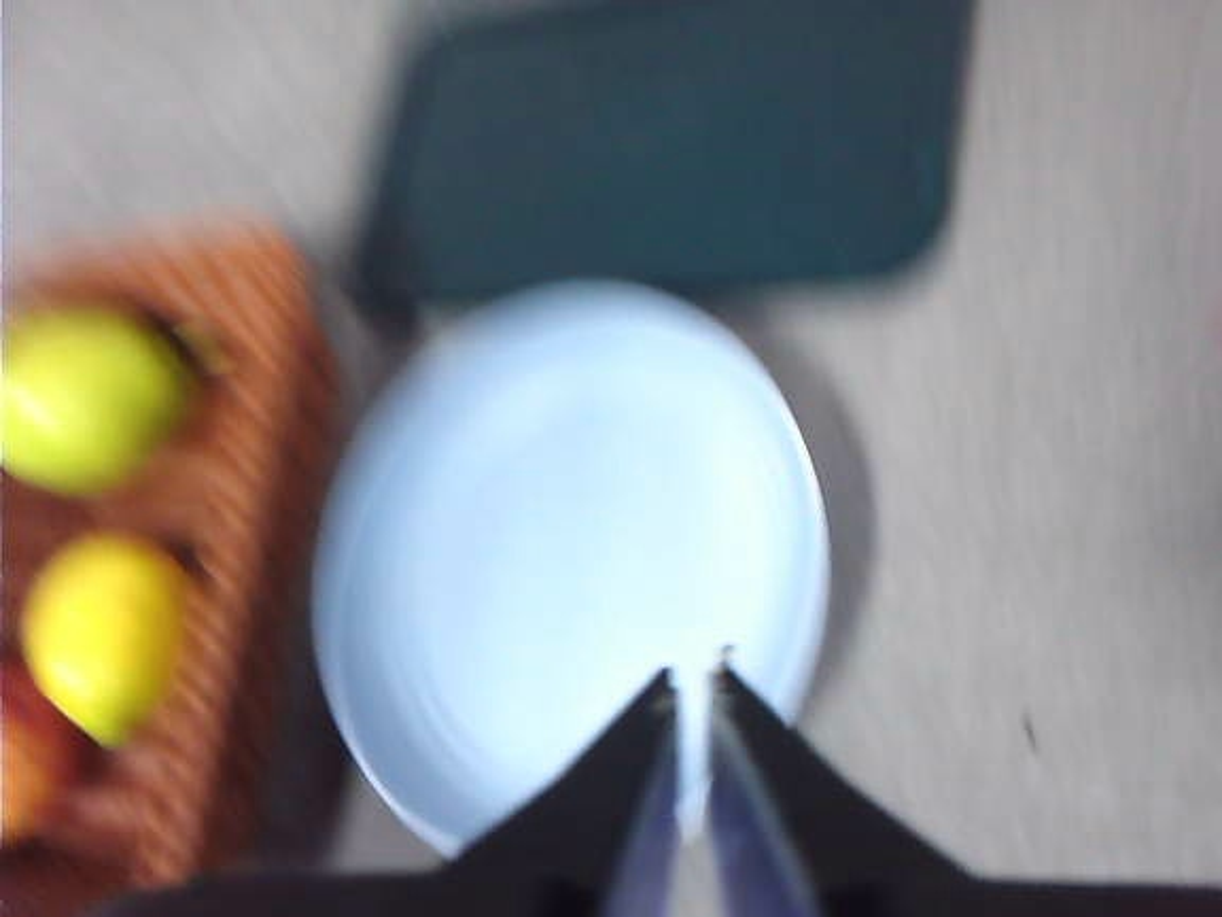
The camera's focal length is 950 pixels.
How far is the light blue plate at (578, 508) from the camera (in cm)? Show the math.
Real span ≈ 19.4 cm
Edges: (316, 641), (803, 446)
Span in pixels = √((803 − 316)² + (641 − 446)²) = 525 px
Distance = focal length × real span ÷ span in pixels = 950 × 19.4 ÷ 525 = 35.1 cm
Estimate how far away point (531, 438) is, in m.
0.366
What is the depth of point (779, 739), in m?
0.106
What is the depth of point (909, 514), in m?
0.300
